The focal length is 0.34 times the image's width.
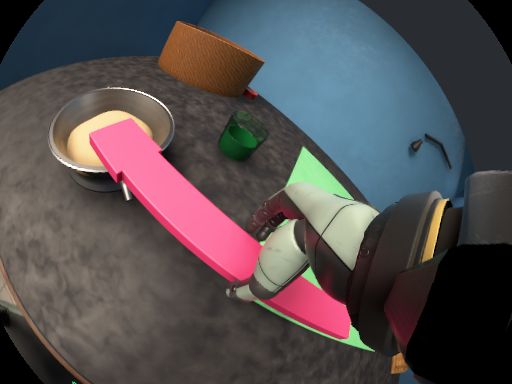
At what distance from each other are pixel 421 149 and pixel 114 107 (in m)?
2.60

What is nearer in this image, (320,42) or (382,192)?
(320,42)

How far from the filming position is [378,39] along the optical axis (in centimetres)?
95.6

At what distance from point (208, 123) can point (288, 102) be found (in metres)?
1.44

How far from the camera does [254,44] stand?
147.9 cm

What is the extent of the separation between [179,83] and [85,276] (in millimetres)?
923

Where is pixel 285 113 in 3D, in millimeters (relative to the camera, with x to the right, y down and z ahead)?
(340, -905, 1829)

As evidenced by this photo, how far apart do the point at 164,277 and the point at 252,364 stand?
0.855 ft

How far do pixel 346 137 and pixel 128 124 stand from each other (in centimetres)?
201.1

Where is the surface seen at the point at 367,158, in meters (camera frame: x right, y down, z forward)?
(1.314, -0.395, 1.714)

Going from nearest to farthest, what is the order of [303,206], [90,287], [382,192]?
[303,206], [90,287], [382,192]

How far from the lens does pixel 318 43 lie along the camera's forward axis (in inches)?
49.51

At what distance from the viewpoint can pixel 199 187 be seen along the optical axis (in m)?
0.44

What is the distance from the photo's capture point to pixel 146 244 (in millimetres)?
280

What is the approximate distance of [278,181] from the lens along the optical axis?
0.69m

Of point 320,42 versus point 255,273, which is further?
point 320,42

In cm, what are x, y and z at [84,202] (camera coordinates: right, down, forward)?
(-35.2, 2.2, 22.9)

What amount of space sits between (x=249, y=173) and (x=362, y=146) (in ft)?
5.59

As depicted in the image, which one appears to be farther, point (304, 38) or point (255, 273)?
point (304, 38)

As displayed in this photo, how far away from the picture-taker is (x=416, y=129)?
1270mm

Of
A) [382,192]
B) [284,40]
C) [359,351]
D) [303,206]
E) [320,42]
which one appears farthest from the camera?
[382,192]

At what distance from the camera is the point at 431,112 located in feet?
3.52

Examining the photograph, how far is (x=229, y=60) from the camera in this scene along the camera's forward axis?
2.357ft
